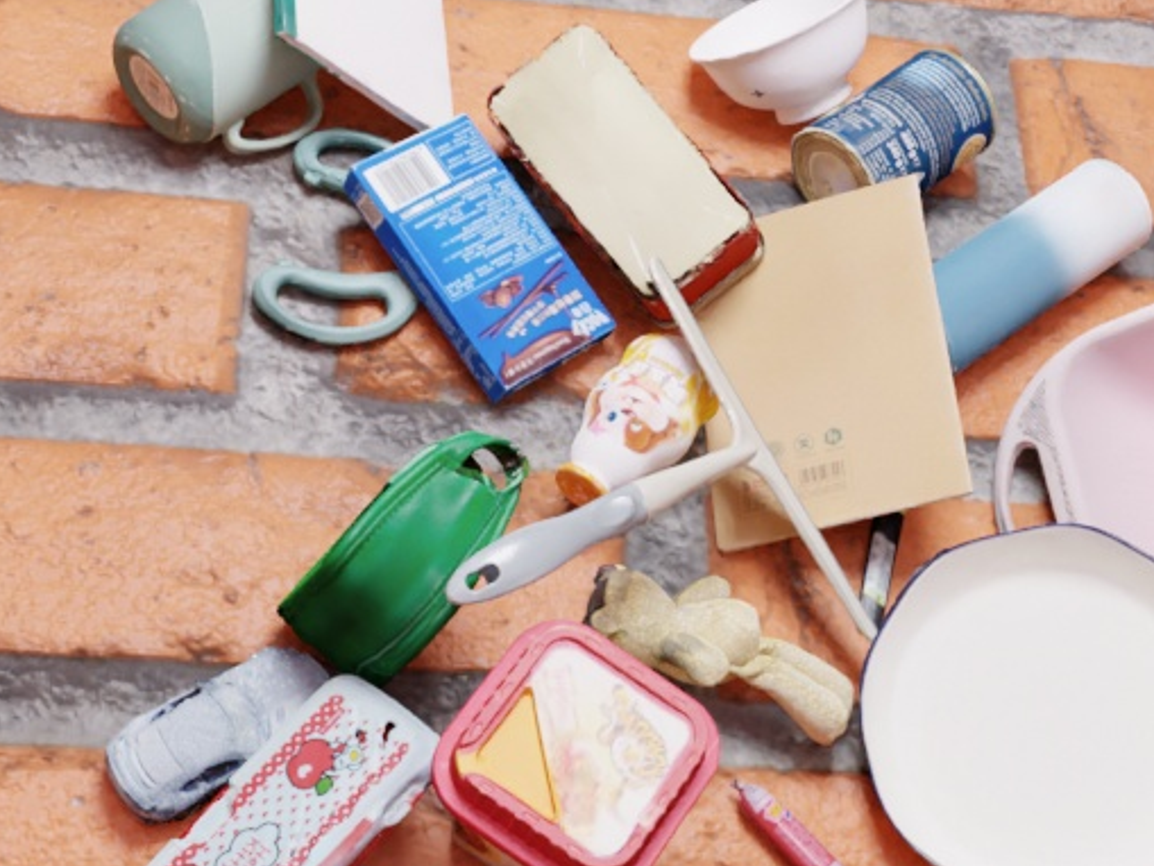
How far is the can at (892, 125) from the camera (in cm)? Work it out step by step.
Edge pixels: (800, 195), (982, 79)
True size ≈ 13.3 cm
Size in the image = √((982 − 800)² + (195 − 79)²) = 216 px
Focal length ≈ 2080 px
Depth = focal length × true size ÷ size in the image = 2080 × 13.3 ÷ 216 = 128.1 cm
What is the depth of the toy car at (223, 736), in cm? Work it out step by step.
Edge pixels: (118, 794), (317, 660)
True size ≈ 12.1 cm
Size in the image = √((317 − 118)² + (794 − 660)²) = 240 px
Depth = focal length × true size ÷ size in the image = 2080 × 12.1 ÷ 240 = 104.9 cm
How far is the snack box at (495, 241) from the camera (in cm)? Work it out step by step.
Edge pixels: (399, 141), (555, 366)
True size ≈ 15.7 cm
Size in the image = √((555 − 399)² + (366 − 141)²) = 274 px
Depth = focal length × true size ÷ size in the image = 2080 × 15.7 ÷ 274 = 119.2 cm
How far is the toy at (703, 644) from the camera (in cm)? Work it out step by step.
Edge pixels: (593, 579), (853, 709)
True size ≈ 15.5 cm
Size in the image = √((853 − 593)² + (709 − 579)²) = 291 px
Depth = focal length × true size ÷ size in the image = 2080 × 15.5 ÷ 291 = 110.8 cm
